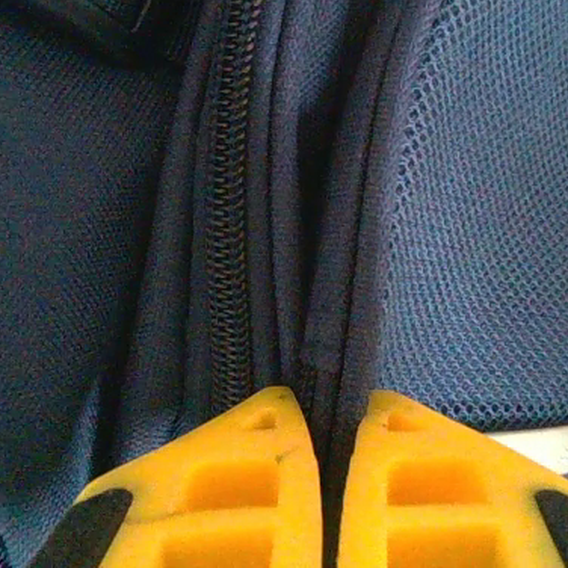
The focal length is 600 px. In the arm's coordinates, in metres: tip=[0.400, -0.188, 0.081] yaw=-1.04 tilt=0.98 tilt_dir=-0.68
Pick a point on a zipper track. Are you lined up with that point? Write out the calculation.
Zipper track: pixel (231, 159)
Going straight down, the gripper lands at: (220, 389)
Gap right in the picture ≈ -0.001 m
Gap up in the picture ≈ 0.041 m
Picture right, in the arm's axes = (cos(yaw), sin(yaw)) = (cos(-1.04), sin(-1.04)) = (0.506, -0.862)
Picture up, in the arm's axes = (-sin(yaw), cos(yaw)) = (0.862, 0.506)
Move = gap right · picture right + gap up · picture up = -0.001 · (0.506, -0.862) + 0.041 · (0.862, 0.506) = (0.035, 0.022) m
Goal = tip + move = (0.400, -0.188) + (0.035, 0.022) = (0.435, -0.166) m
Length of the move = √(0.035² + 0.022²) = 0.041 m
Lined up (within 0.02 m)? 0.041 ≥ 0.02, so no
